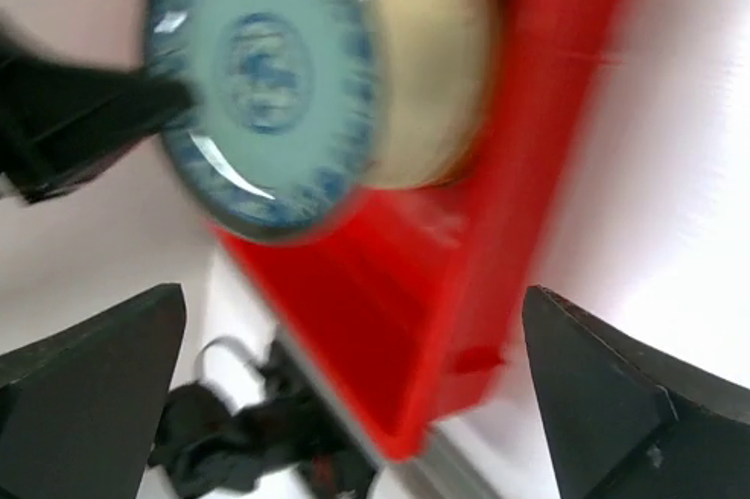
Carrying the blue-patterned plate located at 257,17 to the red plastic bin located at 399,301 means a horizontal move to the right in the frame.
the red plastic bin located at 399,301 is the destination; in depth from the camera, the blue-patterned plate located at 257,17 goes farther
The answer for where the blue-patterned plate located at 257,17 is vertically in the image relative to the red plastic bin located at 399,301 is up.
